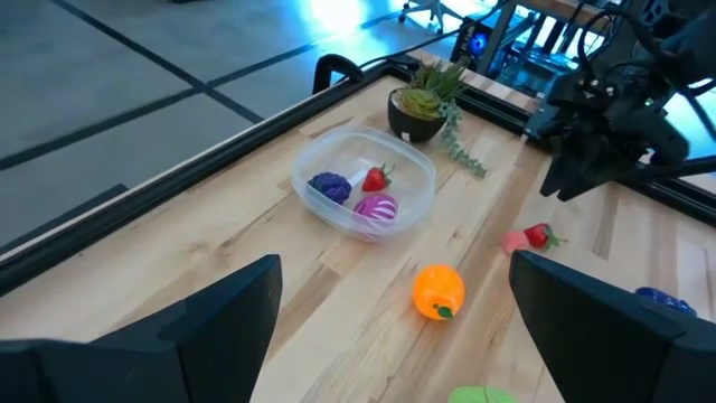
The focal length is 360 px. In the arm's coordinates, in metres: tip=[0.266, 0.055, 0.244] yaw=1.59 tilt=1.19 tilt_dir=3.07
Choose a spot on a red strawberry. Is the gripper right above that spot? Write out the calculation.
Red strawberry: pixel (376, 183)
Where the gripper would land: below the image
Error right in the image ≈ 0.055 m
Error up in the image ≈ 0.306 m
Image right, in the arm's axes = (cos(yaw), sin(yaw)) = (cos(1.59), sin(1.59)) = (-0.019, 1.000)
Image up, in the arm's axes = (-sin(yaw), cos(yaw)) = (-1.000, -0.019)
Move = error right × image right + error up × image up = 0.055 × (-0.019, 1.000) + 0.306 × (-1.000, -0.019) = (-0.307, 0.049) m
Goal = tip + move = (0.266, 0.055) + (-0.307, 0.049) = (-0.041, 0.104) m
Length of the move = √((-0.307)² + 0.049²) = 0.311 m
Lined up (within 0.02 m)? 0.311 ≥ 0.02, so no
